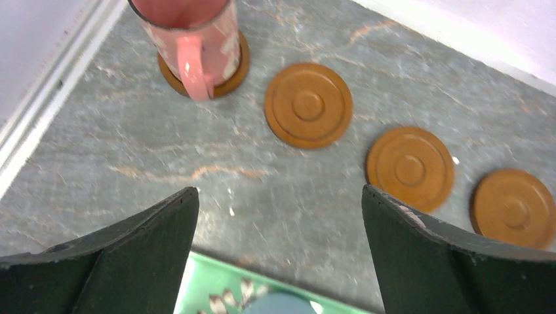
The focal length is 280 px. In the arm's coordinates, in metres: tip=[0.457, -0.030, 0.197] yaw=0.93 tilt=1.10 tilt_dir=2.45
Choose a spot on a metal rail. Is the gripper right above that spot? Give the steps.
Metal rail: pixel (46, 85)
Spot straight below the gripper: (264, 208)
Gap right in the image: about -0.257 m
Gap up in the image: about 0.142 m
Image right, in the arm's axes = (cos(yaw), sin(yaw)) = (cos(0.93), sin(0.93)) = (0.598, 0.802)
Image up, in the arm's axes = (-sin(yaw), cos(yaw)) = (-0.802, 0.598)
Move = gap right * image right + gap up * image up = -0.257 * (0.598, 0.802) + 0.142 * (-0.802, 0.598) = (-0.268, -0.121) m
Target = tip + move = (0.457, -0.030) + (-0.268, -0.121) = (0.189, -0.151) m
Length of the move = sqrt((-0.268)^2 + (-0.121)^2) = 0.294 m
Lined up (within 0.02 m)? 0.294 >= 0.02, so no
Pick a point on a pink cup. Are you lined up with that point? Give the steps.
Pink cup: pixel (187, 33)
Spot straight below the gripper: (264, 208)
Gap right in the image: about -0.067 m
Gap up in the image: about 0.131 m
Image right, in the arm's axes = (cos(yaw), sin(yaw)) = (cos(0.93), sin(0.93)) = (0.598, 0.802)
Image up, in the arm's axes = (-sin(yaw), cos(yaw)) = (-0.802, 0.598)
Move = gap right * image right + gap up * image up = -0.067 * (0.598, 0.802) + 0.131 * (-0.802, 0.598) = (-0.145, 0.025) m
Target = tip + move = (0.457, -0.030) + (-0.145, 0.025) = (0.312, -0.005) m
Length of the move = sqrt((-0.145)^2 + 0.025^2) = 0.147 m
Lined up (within 0.02 m)? 0.147 >= 0.02, so no
